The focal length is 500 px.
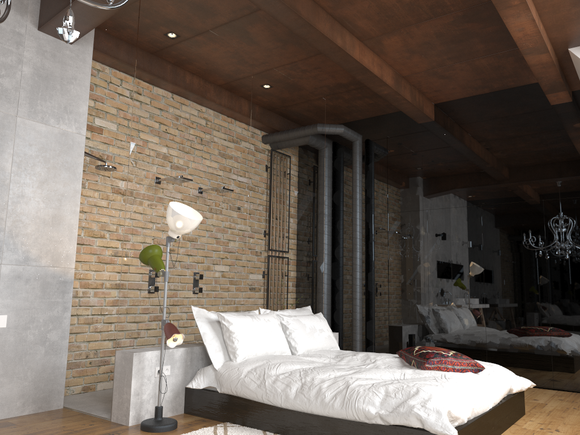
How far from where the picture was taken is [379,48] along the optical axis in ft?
16.4

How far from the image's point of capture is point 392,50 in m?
5.04

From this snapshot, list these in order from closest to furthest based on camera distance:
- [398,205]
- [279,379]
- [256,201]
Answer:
1. [279,379]
2. [256,201]
3. [398,205]

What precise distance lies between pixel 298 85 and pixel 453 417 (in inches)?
162

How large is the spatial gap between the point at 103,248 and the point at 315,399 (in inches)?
107

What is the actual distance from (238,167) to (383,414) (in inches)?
110

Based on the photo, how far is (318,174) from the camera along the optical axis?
239 inches

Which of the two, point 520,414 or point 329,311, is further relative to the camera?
point 329,311

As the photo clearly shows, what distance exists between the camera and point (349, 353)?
4461 millimetres

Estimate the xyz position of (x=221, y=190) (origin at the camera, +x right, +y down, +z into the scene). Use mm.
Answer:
(-643, -257, 4691)

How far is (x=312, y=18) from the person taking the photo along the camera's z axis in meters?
4.18

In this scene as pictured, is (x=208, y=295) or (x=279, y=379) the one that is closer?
(x=279, y=379)

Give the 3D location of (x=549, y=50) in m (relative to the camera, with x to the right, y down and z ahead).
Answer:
(2.27, -1.46, 4.38)

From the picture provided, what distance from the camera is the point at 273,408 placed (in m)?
3.39

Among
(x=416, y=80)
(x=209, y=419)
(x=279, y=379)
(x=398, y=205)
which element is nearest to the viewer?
(x=279, y=379)

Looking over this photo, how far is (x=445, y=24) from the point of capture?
4537mm

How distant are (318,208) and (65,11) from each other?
3.34 meters

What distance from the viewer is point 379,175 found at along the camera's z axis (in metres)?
6.76

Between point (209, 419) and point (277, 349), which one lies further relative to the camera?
point (277, 349)

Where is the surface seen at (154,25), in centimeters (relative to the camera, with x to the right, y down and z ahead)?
(-113, -160, 418)

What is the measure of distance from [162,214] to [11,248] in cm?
112

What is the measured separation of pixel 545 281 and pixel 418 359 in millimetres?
2418

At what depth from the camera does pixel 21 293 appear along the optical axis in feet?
12.4
